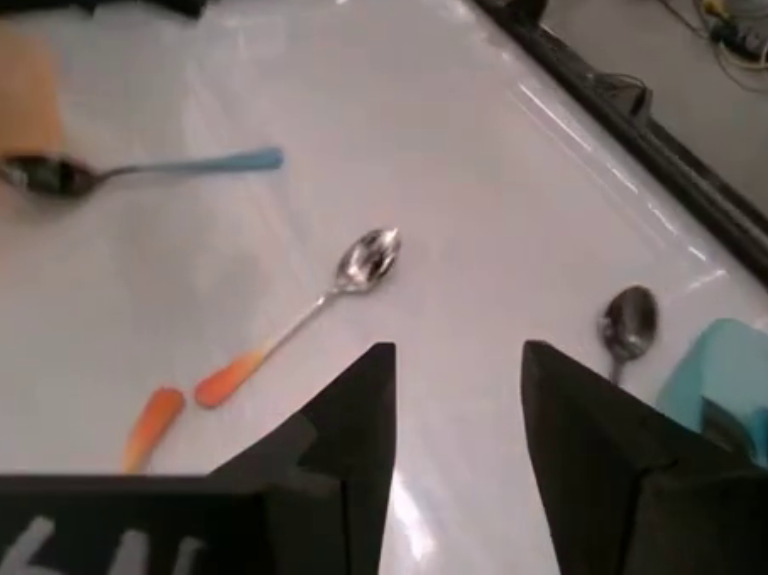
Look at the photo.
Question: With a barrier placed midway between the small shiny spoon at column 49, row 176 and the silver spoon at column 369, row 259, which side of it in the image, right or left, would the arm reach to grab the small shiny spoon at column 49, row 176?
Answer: left

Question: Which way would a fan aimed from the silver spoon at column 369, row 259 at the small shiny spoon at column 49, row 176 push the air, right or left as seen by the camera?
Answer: left

